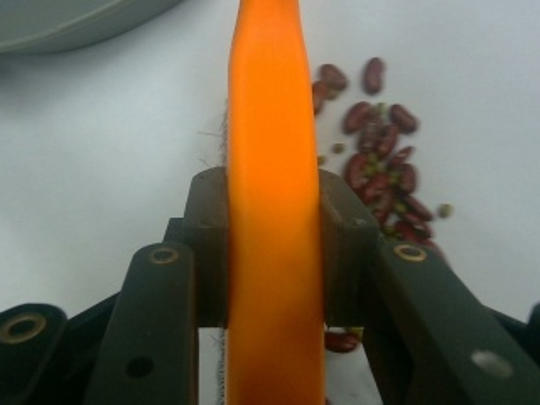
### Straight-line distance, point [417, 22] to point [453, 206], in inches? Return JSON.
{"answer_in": 3.4}

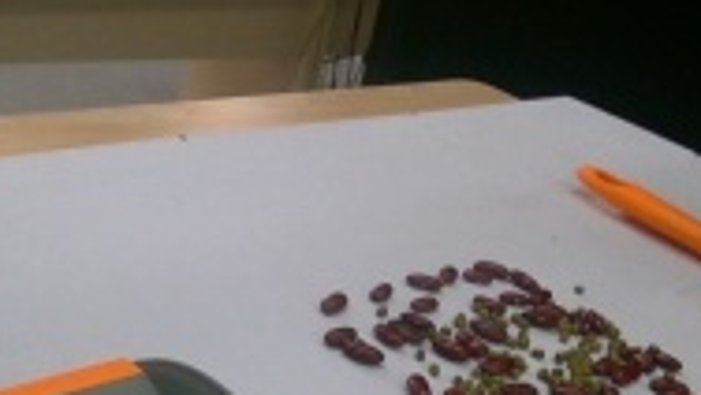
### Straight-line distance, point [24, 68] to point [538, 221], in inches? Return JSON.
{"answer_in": 53.8}

